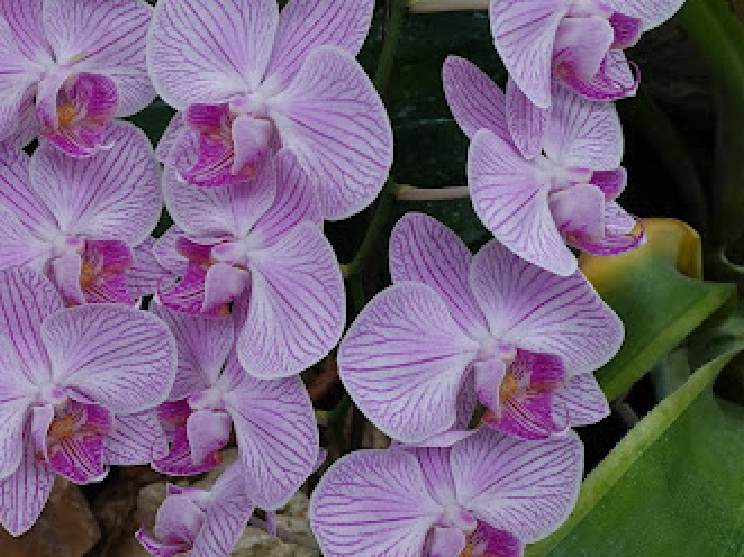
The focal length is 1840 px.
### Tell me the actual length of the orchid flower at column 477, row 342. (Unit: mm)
Approximately 84 millimeters.

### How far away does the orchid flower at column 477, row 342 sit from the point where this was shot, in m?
Close to 0.581 meters.

